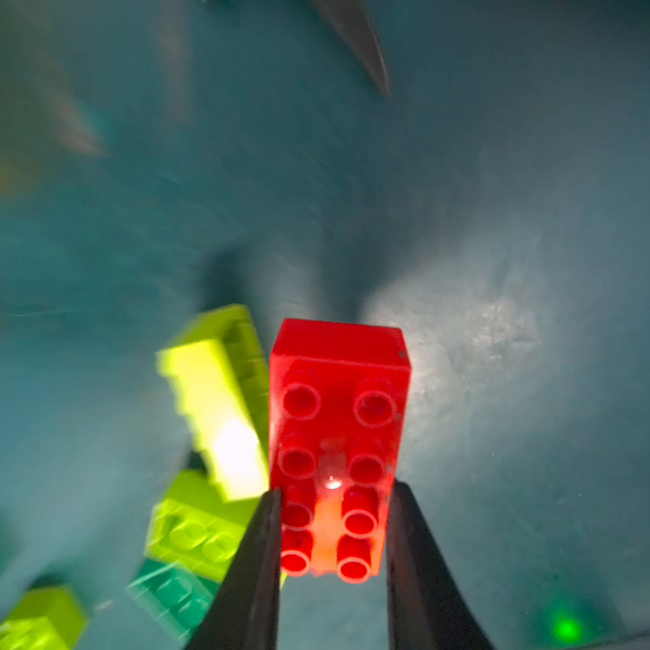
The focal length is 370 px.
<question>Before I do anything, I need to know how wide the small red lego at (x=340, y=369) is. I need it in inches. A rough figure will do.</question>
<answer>Approx. 1 in.</answer>
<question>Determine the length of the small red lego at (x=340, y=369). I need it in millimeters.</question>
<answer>Approx. 59 mm.</answer>
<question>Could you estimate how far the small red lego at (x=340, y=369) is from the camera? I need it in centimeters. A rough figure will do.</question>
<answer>Approx. 8 cm.</answer>
